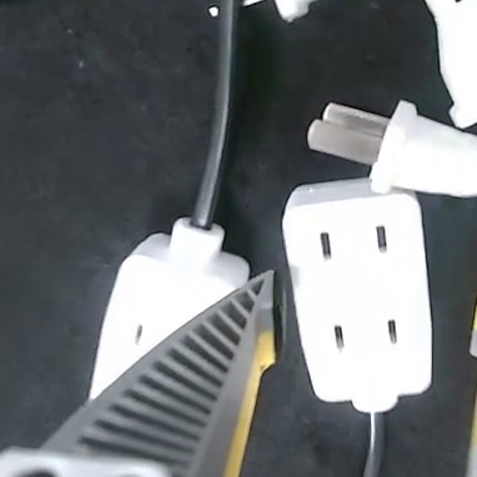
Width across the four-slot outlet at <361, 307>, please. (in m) 0.029 m
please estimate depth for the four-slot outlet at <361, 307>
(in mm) 125 mm
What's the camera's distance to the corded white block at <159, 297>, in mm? 129 mm
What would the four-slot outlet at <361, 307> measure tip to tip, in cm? 5.5 cm
